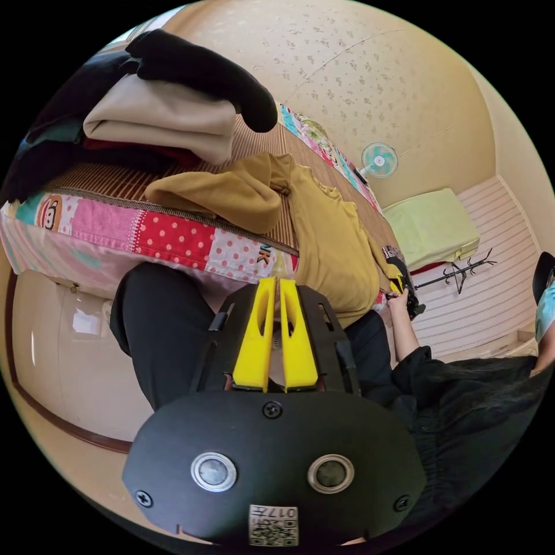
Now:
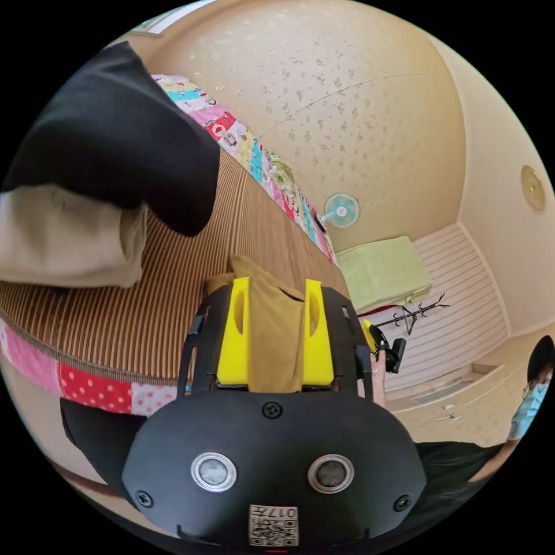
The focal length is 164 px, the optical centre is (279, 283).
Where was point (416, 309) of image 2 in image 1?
[465, 266]
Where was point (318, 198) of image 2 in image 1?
[354, 151]
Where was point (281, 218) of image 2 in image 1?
[321, 163]
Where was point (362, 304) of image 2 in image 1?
[412, 259]
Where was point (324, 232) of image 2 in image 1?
[366, 184]
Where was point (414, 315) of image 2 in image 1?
[463, 272]
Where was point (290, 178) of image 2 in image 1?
[323, 134]
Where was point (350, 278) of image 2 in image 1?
[397, 233]
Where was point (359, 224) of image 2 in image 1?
[399, 176]
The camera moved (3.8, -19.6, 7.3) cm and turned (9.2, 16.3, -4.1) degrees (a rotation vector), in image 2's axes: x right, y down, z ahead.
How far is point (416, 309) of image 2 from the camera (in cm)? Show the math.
In image 1: (465, 266)
Lens distortion: too large to triangulate
Depth by eye ~ 200.2 cm
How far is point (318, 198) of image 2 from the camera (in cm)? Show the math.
In image 1: (354, 151)
Lens distortion: too large to triangulate
Depth by eye ~ 171.0 cm
